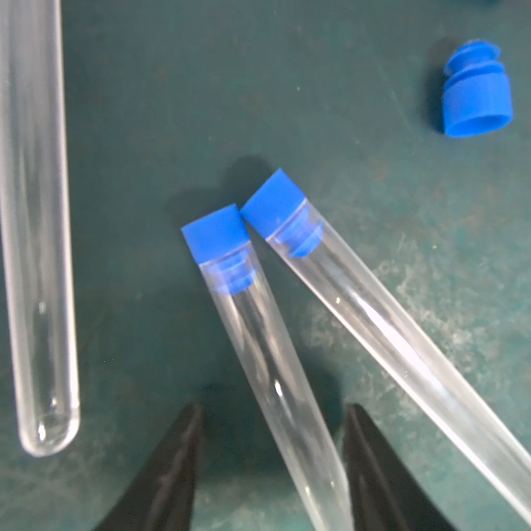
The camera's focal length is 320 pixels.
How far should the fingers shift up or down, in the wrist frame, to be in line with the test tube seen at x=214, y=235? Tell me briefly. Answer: 5.3 centimeters up in the wrist view.
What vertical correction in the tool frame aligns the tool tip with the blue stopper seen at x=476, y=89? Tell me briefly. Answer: 8.5 centimeters up in the tool frame.
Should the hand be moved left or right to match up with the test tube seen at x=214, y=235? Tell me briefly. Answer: Left!
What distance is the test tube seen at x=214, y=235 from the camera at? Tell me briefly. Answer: Roughly 8.5 centimeters from the viewpoint.
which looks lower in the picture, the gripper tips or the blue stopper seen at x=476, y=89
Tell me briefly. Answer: In the picture, the gripper tips appear lower than the blue stopper seen at x=476, y=89.
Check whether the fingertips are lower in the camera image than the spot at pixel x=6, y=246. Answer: Yes.
